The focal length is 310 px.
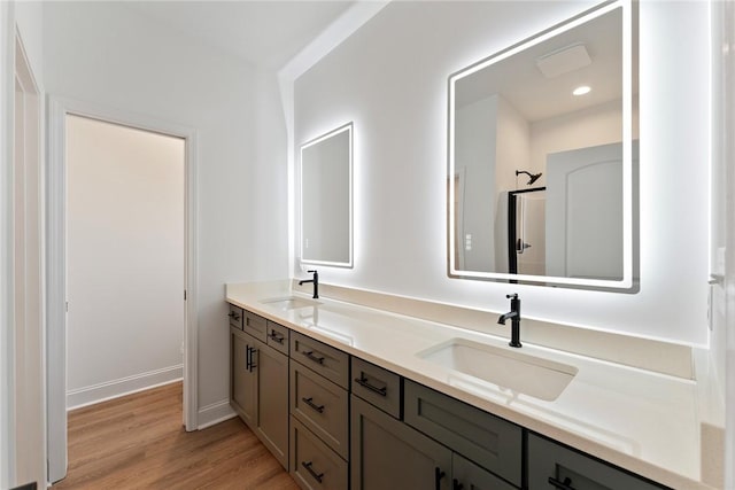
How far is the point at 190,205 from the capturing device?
2.20 meters

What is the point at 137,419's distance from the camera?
230 cm

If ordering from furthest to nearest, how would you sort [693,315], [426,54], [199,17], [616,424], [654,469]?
[199,17]
[426,54]
[693,315]
[616,424]
[654,469]

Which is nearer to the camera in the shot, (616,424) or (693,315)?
(616,424)

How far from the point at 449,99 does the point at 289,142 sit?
1634mm

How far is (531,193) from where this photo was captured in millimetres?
1308

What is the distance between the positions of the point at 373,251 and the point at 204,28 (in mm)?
1952

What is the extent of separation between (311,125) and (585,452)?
253cm

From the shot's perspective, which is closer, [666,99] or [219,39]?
[666,99]

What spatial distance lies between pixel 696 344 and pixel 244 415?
94.8 inches

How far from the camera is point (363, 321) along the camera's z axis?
1.70 meters

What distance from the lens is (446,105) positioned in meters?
1.61

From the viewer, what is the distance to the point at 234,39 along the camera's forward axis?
228 centimetres

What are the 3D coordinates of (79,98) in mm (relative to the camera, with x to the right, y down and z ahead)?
(-1679, -858, 1820)

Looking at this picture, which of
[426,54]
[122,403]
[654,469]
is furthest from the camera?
[122,403]

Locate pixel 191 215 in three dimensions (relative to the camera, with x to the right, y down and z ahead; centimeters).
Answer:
(-125, -21, 221)

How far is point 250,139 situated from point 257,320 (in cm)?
147

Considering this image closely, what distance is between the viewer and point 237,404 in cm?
229

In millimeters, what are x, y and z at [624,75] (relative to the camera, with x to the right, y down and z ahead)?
(889, -589, 1081)

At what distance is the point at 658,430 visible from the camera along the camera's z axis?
0.71m

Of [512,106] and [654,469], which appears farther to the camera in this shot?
[512,106]

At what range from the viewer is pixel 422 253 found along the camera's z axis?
5.65 feet

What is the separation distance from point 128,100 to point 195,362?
1806mm
